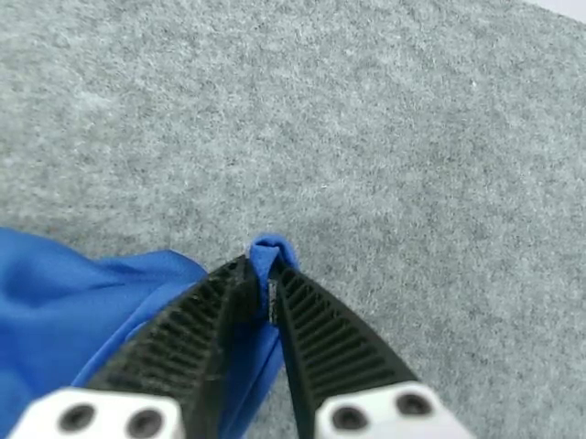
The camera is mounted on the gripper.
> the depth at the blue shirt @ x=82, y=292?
Approx. 5.3 inches.
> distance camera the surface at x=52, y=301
Approx. 5.2 inches.
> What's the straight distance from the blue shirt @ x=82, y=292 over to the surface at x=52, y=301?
Approx. 0.4 inches.
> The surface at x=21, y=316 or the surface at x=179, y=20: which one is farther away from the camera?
The surface at x=179, y=20.
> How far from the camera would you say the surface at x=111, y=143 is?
Approx. 6.3 inches.
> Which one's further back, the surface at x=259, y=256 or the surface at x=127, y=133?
The surface at x=127, y=133.
